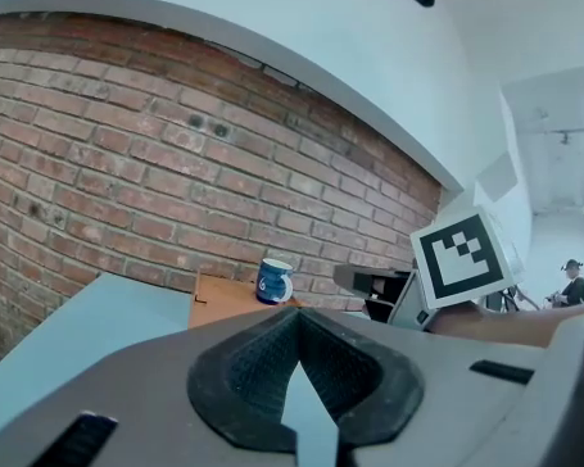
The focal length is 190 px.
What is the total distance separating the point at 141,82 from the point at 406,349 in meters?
0.673

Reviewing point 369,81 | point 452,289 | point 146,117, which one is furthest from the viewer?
point 369,81

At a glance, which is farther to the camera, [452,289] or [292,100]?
[292,100]

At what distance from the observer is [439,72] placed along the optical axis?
0.593m

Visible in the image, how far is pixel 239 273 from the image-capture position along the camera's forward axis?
52.4cm

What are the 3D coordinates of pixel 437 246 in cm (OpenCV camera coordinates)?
(11.2, 1.2, 13.1)

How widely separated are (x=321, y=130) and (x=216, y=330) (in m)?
0.616

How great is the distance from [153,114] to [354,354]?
0.592 metres

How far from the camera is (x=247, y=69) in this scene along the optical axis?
1.437 feet

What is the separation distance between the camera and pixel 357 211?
65.5 cm

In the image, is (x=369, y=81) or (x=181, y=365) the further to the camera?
(x=369, y=81)

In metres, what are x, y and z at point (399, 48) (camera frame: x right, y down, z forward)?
(0.408, -0.685, 0.480)

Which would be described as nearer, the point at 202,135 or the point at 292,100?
the point at 202,135

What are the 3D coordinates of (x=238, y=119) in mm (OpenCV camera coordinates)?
(-146, -304, 460)

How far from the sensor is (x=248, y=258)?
1.732 feet

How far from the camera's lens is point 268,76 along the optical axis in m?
0.465

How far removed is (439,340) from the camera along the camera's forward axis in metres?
0.064

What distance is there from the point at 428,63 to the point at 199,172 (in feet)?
3.345

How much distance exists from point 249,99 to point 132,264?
0.540 metres

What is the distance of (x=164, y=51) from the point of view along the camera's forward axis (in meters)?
0.340

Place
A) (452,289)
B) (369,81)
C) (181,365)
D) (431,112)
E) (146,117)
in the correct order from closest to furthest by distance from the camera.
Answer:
(181,365)
(452,289)
(146,117)
(369,81)
(431,112)

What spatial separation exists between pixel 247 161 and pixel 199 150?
0.414 feet

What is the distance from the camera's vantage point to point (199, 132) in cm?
42.8
